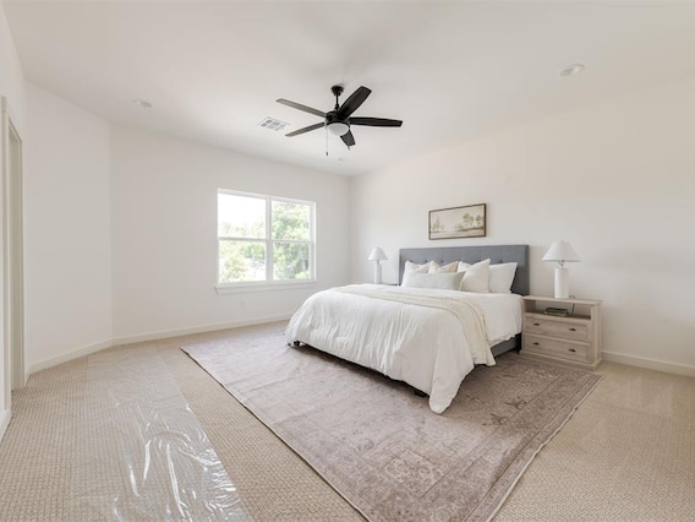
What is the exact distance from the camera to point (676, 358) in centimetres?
280

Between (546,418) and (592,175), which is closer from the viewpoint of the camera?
(546,418)

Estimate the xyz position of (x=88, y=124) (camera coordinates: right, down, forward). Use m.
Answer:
(-2.89, -1.53, 3.54)

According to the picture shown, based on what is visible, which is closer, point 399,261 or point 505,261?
point 505,261

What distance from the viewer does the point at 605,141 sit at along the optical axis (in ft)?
10.5

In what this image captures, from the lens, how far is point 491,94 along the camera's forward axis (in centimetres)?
309

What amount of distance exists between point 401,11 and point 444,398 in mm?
2635

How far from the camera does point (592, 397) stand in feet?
7.72

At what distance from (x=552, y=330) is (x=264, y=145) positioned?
14.1 feet

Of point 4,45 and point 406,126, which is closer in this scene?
point 4,45

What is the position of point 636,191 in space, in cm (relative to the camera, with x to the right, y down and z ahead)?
(285, -68, 301)

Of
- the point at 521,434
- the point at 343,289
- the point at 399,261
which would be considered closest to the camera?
the point at 521,434

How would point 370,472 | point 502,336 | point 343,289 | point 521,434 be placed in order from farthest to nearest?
point 343,289, point 502,336, point 521,434, point 370,472

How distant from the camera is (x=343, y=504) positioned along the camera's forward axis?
4.54 feet

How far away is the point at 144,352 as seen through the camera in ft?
11.7

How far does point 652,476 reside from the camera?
150 cm

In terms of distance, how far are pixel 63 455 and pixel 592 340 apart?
4.12 metres

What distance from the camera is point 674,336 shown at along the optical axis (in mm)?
2816

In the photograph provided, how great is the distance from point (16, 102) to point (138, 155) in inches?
56.7

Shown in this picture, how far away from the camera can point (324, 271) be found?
594 cm

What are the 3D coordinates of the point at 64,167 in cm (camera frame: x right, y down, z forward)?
(-295, -97, 330)

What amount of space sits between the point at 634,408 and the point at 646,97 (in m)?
2.86

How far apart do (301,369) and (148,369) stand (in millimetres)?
1477
